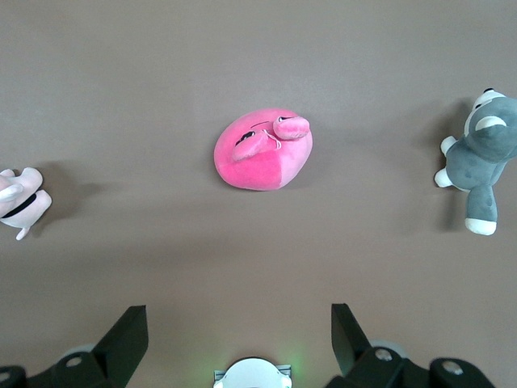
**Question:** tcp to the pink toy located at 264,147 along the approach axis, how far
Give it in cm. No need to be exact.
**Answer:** 37 centimeters.

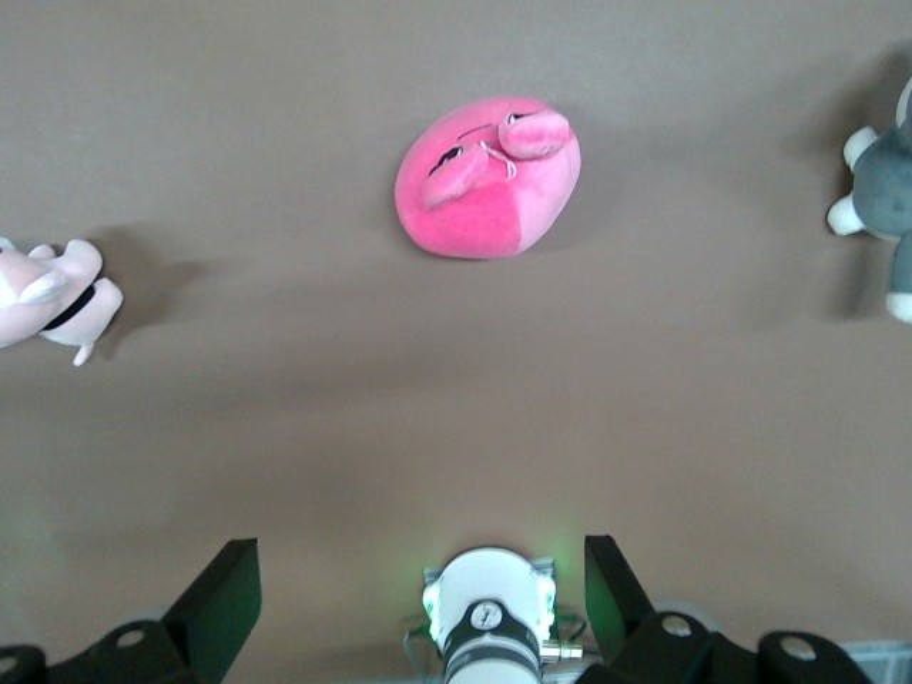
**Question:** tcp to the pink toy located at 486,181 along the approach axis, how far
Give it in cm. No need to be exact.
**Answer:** 33 centimeters.

